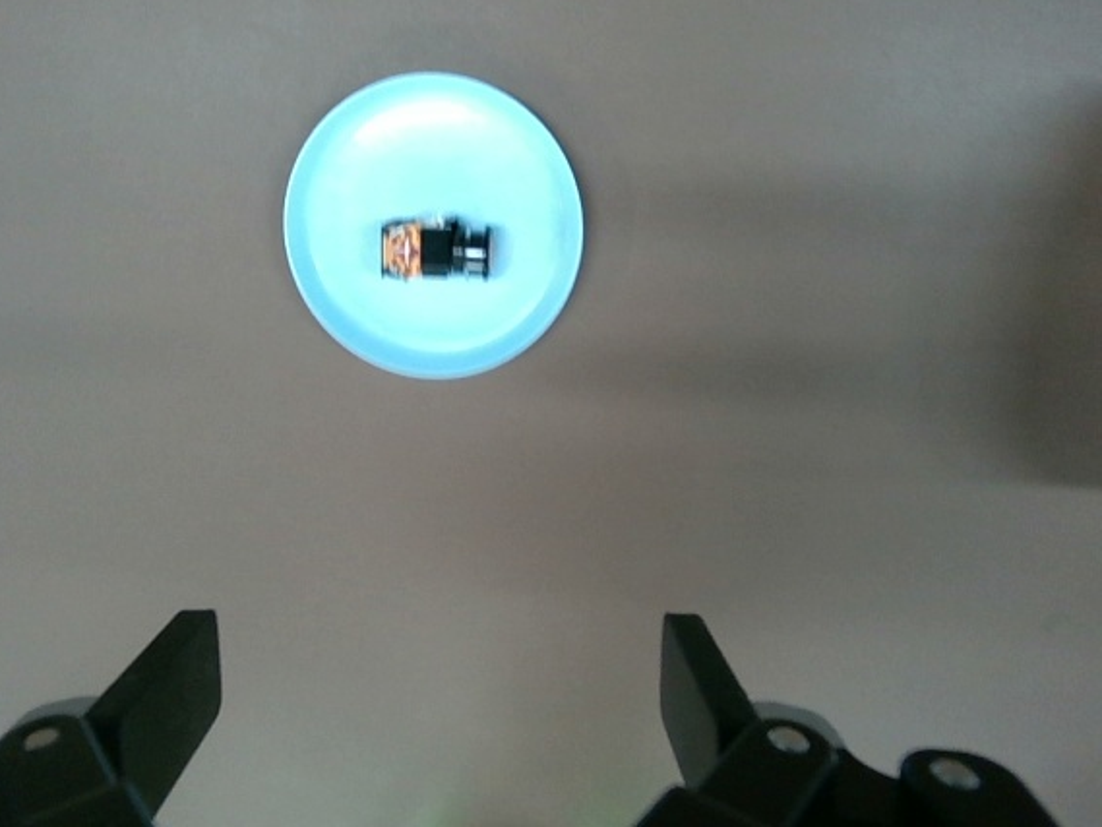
Q1. Would the blue plate at (339, 268) go between two walls 30 cm apart?
A1. Yes

Q2. What distance is the blue plate at (339, 268) from the camera at?
A2. Approx. 48.3 cm

Q3. Give an estimate of the distance between the orange switch at (436, 252) and the blue plate at (339, 268).
A3. Approx. 7.0 cm

